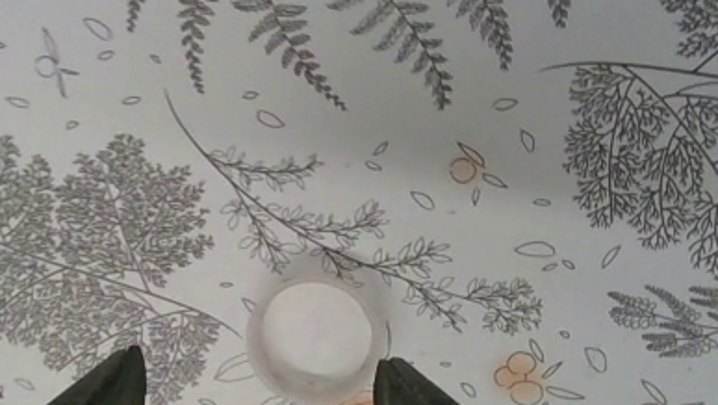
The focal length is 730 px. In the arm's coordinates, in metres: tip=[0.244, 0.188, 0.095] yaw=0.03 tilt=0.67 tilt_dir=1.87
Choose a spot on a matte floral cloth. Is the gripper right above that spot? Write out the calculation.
Matte floral cloth: at (23, 101)
Where the gripper would land: (315, 280)
Error right in the image: about -0.095 m
Error up in the image: about 0.054 m
Image right, in the arm's axes = (cos(yaw), sin(yaw)) = (cos(0.03), sin(0.03)) = (1.000, 0.030)
Image up, in the arm's axes = (-sin(yaw), cos(yaw)) = (-0.030, 1.000)
Move = error right * image right + error up * image up = -0.095 * (1.000, 0.030) + 0.054 * (-0.030, 1.000) = (-0.097, 0.051) m
Target = tip + move = (0.244, 0.188) + (-0.097, 0.051) = (0.147, 0.239) m
Length of the move = sqrt((-0.097)^2 + 0.051^2) = 0.110 m
Lined up (within 0.02 m)? 0.110 >= 0.02, so no
